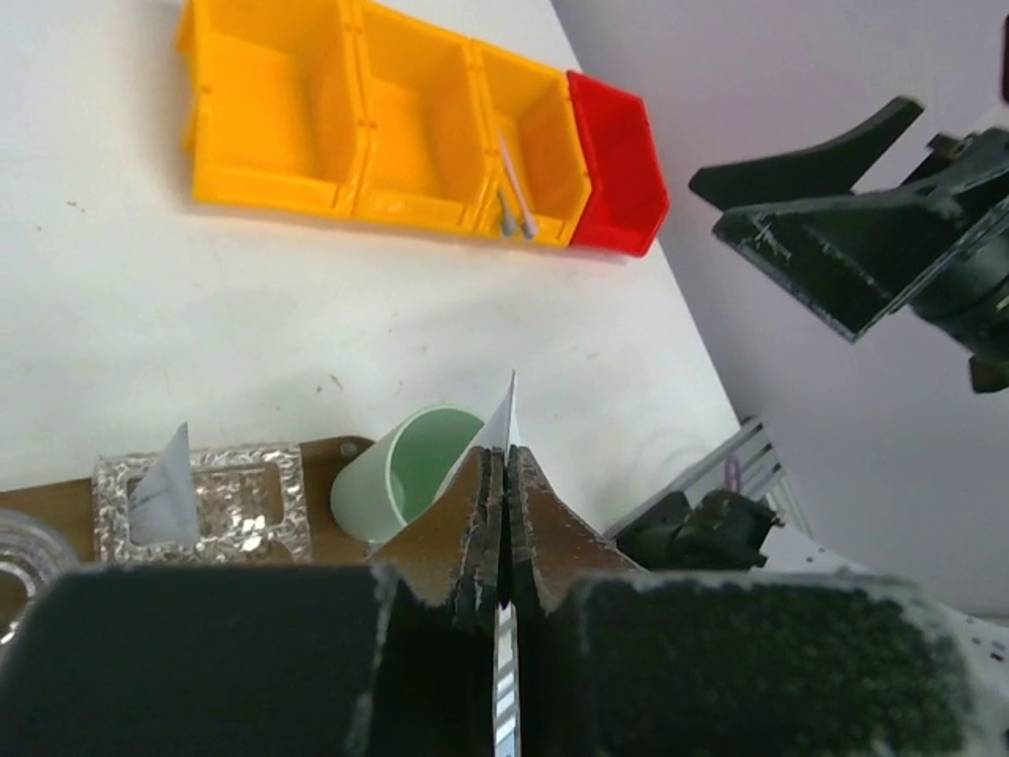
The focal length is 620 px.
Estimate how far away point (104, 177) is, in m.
0.43
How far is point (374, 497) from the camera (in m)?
0.35
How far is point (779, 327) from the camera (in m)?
0.77
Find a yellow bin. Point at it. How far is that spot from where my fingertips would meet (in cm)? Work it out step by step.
Where the fingertips would meet: at (505, 459), depth ≈ 14.9 cm
Yellow bin: at (278, 134), depth ≈ 51.8 cm
Ahead = object depth - fingertip depth = 51.8 - 14.9 = 36.9 cm
Right of the fingertips ≈ -19.1 cm
Down from the fingertips ≈ -22.9 cm
Total distance = sqrt(ahead^2 + right^2 + down^2) = sqrt(36.9^2 + (-19.1)^2 + (-22.9)^2) = 47.4 cm
